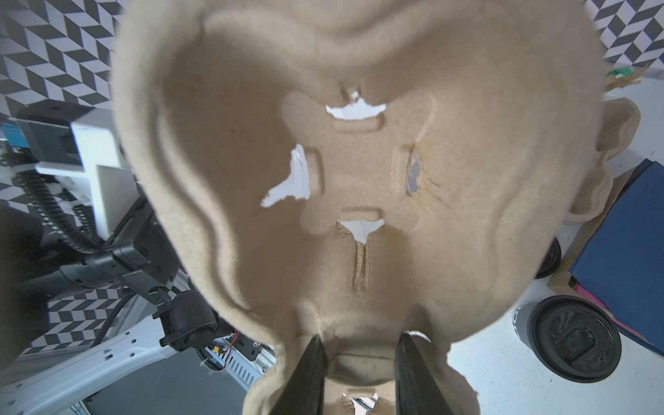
Question: Which lies at a shorter distance from the camera: the spot at (x=79, y=21) or the spot at (x=606, y=193)?
Answer: the spot at (x=606, y=193)

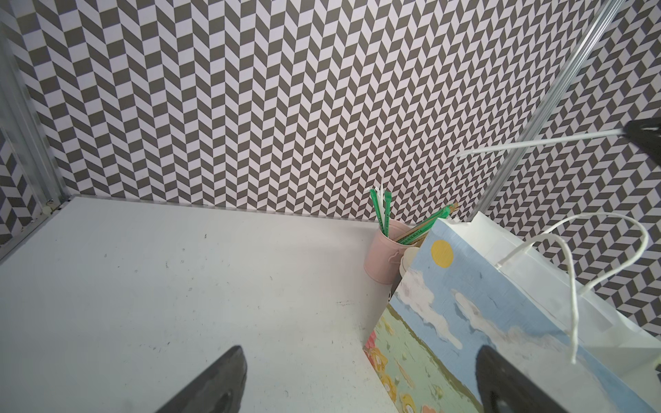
Question: Which lies at a shorter distance from the camera: the spot at (x=270, y=133) or the spot at (x=551, y=126)?
Answer: the spot at (x=270, y=133)

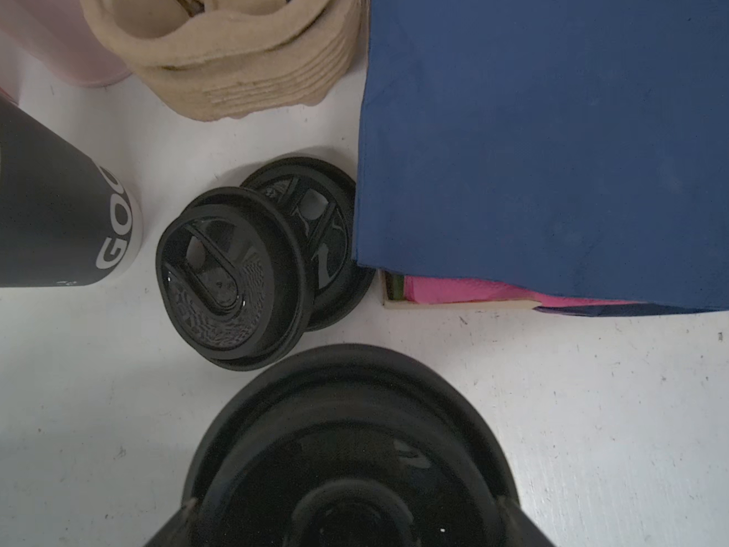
Question: Which lies at a shorter distance from the camera: the spot at (x=36, y=84) or the spot at (x=190, y=105)?
Answer: the spot at (x=190, y=105)

